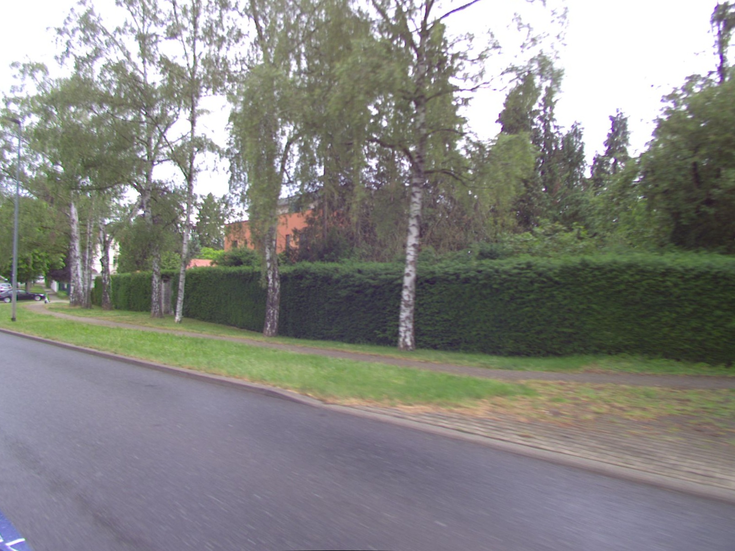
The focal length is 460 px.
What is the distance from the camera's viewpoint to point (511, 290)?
12.8 m

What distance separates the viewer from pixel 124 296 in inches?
1251

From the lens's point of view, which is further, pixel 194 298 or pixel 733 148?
pixel 194 298

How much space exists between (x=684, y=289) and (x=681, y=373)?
2189mm

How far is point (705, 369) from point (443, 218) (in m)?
17.5

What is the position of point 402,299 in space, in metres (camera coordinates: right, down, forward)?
(1.11, 0.74, 14.75)

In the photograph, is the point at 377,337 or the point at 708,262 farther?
the point at 377,337

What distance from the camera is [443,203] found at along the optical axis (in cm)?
2640

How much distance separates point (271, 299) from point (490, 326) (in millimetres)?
9665

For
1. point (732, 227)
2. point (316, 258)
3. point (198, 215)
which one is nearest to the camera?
point (732, 227)

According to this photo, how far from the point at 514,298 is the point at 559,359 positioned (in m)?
2.02

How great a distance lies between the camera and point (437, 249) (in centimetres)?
2636

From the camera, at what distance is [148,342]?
11856 mm

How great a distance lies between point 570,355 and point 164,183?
2055 centimetres

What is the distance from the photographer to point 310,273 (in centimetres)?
1748

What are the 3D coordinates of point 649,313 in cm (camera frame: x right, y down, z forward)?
(649, 86, 1098)

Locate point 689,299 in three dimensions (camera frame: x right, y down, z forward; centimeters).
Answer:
(715, 51, 1065)

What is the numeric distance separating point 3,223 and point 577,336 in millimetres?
37976

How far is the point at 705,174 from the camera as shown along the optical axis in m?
13.3

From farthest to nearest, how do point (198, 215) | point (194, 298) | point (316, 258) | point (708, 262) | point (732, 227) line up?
point (198, 215)
point (194, 298)
point (316, 258)
point (732, 227)
point (708, 262)

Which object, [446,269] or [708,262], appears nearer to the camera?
[708,262]

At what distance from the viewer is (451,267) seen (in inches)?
584

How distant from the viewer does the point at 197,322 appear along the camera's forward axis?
76.8ft
